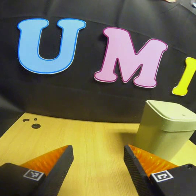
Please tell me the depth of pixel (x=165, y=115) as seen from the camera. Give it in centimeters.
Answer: 31.2 centimeters.
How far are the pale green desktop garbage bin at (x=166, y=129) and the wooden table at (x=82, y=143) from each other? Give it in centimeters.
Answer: Around 36.8 centimeters, point to point.
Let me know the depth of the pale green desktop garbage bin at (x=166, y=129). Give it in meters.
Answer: Estimated at 0.305 meters.
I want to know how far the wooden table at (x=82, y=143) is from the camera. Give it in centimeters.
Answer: Roughly 50.9 centimeters.
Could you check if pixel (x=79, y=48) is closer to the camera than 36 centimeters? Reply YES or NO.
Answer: NO
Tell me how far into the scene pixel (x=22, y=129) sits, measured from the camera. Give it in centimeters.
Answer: Looks like 50.8 centimeters.
